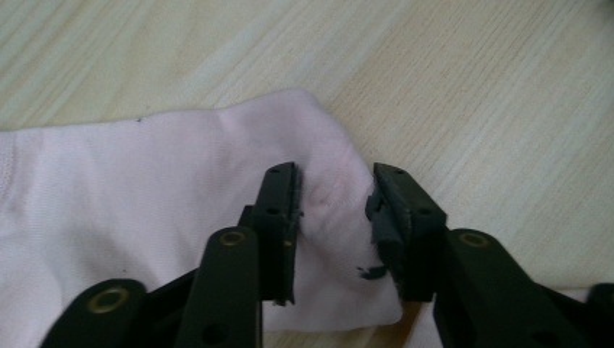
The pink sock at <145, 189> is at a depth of 12cm.
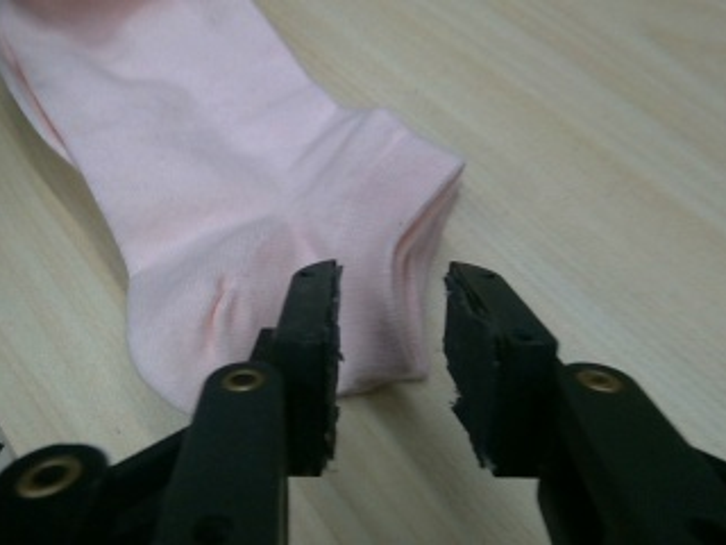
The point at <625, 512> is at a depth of 5cm.
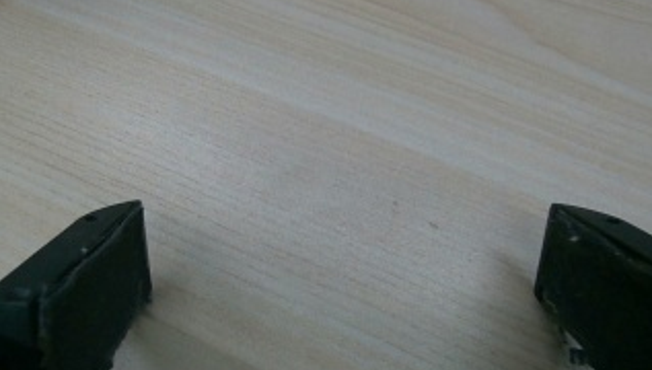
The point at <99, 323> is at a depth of 7cm.
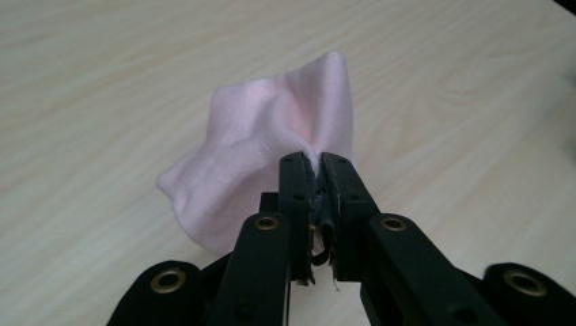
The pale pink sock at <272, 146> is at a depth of 10cm.
